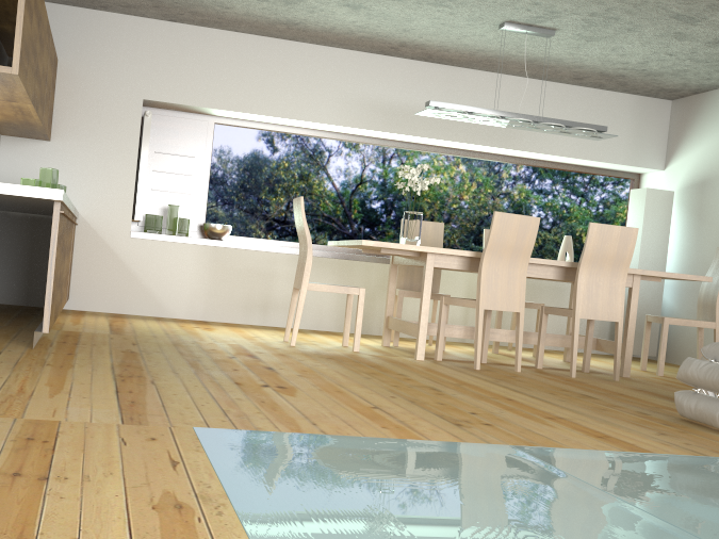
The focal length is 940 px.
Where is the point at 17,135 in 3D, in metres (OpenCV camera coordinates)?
(-2.71, -1.06, 7.41)

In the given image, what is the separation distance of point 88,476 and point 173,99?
5991 millimetres

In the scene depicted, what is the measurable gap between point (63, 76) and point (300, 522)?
251 inches

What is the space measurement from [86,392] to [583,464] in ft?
5.91

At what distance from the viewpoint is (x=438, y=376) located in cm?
539

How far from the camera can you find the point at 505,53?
7.86 meters

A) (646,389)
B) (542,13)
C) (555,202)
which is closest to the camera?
(646,389)

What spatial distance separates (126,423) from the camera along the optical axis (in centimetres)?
296

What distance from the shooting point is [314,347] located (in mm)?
6439

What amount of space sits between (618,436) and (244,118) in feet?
17.5

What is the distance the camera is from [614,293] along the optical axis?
6316mm

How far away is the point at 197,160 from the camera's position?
8262mm

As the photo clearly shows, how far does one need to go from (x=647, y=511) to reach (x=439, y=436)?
97cm

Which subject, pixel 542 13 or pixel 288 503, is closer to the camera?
pixel 288 503

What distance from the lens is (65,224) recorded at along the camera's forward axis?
218 inches

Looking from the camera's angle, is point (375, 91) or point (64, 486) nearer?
point (64, 486)

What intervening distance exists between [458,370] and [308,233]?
139 centimetres

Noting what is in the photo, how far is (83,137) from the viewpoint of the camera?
7651 millimetres

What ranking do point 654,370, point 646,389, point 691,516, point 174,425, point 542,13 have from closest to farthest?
point 691,516, point 174,425, point 646,389, point 542,13, point 654,370

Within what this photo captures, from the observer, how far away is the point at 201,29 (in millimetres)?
7886

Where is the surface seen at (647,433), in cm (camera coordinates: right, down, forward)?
(120, 68, 398)

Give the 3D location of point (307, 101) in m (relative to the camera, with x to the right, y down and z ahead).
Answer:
(-0.45, -1.44, 8.14)

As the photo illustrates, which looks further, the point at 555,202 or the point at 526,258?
the point at 555,202
